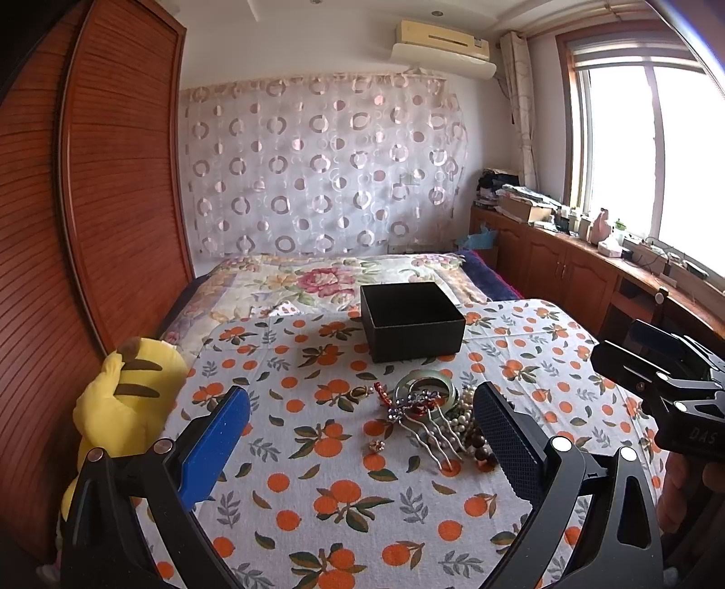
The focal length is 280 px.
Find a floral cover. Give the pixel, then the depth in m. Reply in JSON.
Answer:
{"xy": [326, 281], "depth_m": 1.268}

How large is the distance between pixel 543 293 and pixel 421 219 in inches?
45.40

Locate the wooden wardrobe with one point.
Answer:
(90, 227)

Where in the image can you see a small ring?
[376,445]

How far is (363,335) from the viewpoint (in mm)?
426

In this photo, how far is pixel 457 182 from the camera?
2079mm

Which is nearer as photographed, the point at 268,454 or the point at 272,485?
the point at 272,485

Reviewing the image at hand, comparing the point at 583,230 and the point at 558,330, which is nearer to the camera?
the point at 558,330

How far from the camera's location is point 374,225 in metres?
2.203

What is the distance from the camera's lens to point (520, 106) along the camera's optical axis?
1501mm

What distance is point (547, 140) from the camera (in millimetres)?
1537

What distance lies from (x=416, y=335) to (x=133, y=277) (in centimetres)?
96.3

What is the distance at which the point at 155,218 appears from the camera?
0.865 meters

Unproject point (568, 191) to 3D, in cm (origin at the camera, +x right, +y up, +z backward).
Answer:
(151.9, 85.6, -149.7)

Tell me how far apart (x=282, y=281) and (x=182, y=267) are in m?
0.519

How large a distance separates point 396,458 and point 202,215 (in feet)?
7.597

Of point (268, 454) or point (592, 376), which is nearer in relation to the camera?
point (268, 454)

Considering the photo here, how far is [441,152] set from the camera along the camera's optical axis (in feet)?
6.391

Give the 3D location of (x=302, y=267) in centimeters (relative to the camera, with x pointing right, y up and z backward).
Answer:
(-30.8, 20.8, -140.8)

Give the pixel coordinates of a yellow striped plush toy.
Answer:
(122, 408)

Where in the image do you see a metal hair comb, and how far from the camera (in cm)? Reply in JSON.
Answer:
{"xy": [431, 424], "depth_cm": 27.3}

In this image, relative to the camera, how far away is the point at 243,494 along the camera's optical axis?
19.7cm

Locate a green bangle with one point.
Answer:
(427, 379)
